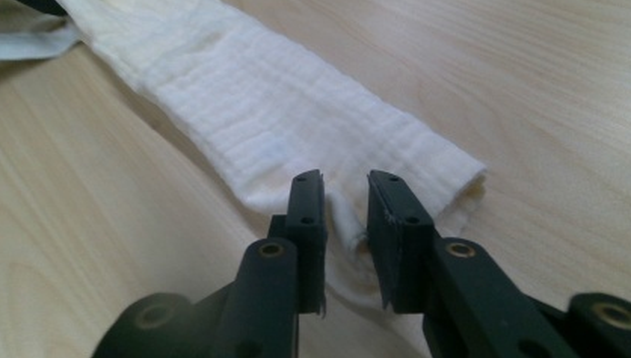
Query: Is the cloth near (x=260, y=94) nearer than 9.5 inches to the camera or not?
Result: Yes
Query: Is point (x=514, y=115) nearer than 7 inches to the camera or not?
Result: Yes
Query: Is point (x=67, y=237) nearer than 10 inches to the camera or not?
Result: Yes
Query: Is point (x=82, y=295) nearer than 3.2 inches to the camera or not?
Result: No
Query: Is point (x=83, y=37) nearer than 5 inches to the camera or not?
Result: No
